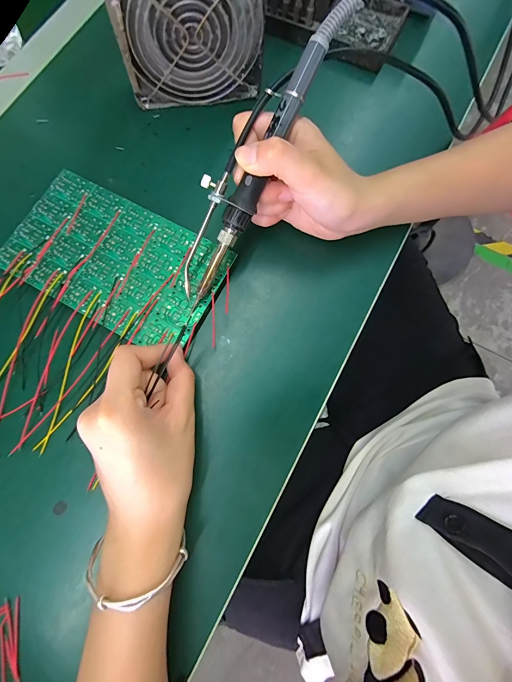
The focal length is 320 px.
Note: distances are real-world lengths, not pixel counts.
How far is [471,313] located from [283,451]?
108.9 cm

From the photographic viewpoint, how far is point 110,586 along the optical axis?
181mm

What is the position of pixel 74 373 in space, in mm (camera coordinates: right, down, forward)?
(-144, 24, 239)

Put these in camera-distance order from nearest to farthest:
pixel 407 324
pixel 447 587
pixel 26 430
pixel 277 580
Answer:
pixel 447 587, pixel 26 430, pixel 277 580, pixel 407 324

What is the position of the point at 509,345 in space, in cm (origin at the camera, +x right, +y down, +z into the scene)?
(77.8, 0.3, 109.0)

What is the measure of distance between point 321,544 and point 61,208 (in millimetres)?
409

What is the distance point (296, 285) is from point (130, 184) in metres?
0.178

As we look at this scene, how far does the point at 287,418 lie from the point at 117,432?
125 millimetres

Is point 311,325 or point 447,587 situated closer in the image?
point 447,587

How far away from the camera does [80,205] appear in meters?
0.253

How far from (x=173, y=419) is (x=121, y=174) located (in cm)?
23.0

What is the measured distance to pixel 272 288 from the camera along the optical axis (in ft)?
0.876

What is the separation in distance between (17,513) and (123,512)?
0.097 m

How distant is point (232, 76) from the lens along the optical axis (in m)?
0.274

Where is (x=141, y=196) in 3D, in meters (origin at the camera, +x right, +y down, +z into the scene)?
(-0.107, -0.134, 0.275)

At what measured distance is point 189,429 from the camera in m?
0.207

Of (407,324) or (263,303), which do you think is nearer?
(263,303)

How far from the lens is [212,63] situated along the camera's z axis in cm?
25.8

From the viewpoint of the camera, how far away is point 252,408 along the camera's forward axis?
24.8cm

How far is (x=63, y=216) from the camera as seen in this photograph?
250mm

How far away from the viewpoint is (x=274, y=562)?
0.375 meters

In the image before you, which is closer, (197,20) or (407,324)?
(197,20)

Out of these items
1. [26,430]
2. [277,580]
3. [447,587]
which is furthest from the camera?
[277,580]
